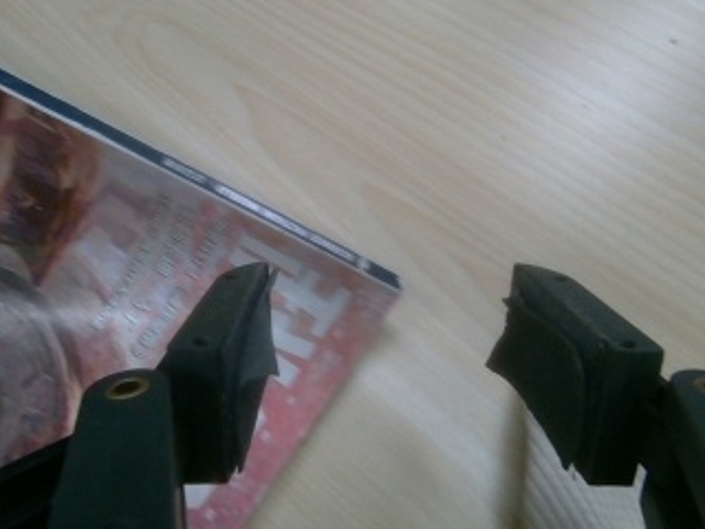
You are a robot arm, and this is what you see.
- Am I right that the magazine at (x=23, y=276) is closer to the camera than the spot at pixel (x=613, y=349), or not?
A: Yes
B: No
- B
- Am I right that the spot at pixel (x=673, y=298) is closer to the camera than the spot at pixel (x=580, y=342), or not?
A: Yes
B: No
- B
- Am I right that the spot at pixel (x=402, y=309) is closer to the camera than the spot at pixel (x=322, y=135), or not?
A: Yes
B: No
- A
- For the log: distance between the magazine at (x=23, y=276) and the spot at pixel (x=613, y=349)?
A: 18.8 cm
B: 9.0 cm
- A
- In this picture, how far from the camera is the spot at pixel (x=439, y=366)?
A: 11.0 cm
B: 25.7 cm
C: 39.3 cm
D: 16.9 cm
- D
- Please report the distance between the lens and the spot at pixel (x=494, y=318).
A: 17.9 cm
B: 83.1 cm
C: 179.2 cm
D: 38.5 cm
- A
